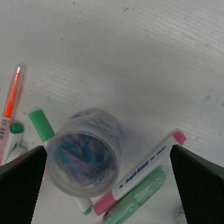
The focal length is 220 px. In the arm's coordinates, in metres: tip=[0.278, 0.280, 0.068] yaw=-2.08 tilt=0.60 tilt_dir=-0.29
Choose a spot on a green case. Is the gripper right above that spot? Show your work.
Green case: at (134, 200)
Spot straight below the gripper: (112, 134)
Error right in the image ≈ 0.018 m
Error up in the image ≈ -0.076 m
Image right, in the arm's axes = (cos(yaw), sin(yaw)) = (cos(-2.08), sin(-2.08)) = (-0.487, -0.873)
Image up, in the arm's axes = (-sin(yaw), cos(yaw)) = (0.873, -0.487)
Move = error right × image right + error up × image up = 0.018 × (-0.487, -0.873) + (-0.076) × (0.873, -0.487) = (-0.075, 0.021) m
Goal = tip + move = (0.278, 0.280) + (-0.075, 0.021) = (0.203, 0.301) m
Length of the move = √((-0.075)² + 0.021²) = 0.078 m
Lined up (within 0.02 m)? 0.078 ≥ 0.02, so no
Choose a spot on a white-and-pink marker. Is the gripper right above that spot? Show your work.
White-and-pink marker: at (145, 171)
Spot straight below the gripper: (112, 134)
Error right in the image ≈ 0.028 m
Error up in the image ≈ -0.050 m
Image right, in the arm's axes = (cos(yaw), sin(yaw)) = (cos(-2.08), sin(-2.08)) = (-0.487, -0.873)
Image up, in the arm's axes = (-sin(yaw), cos(yaw)) = (0.873, -0.487)
Move = error right × image right + error up × image up = 0.028 × (-0.487, -0.873) + (-0.050) × (0.873, -0.487) = (-0.057, 0.000) m
Goal = tip + move = (0.278, 0.280) + (-0.057, 0.000) = (0.221, 0.280) m
Length of the move = √((-0.057)² + 0.000²) = 0.057 m
Lined up (within 0.02 m)? 0.057 ≥ 0.02, so no
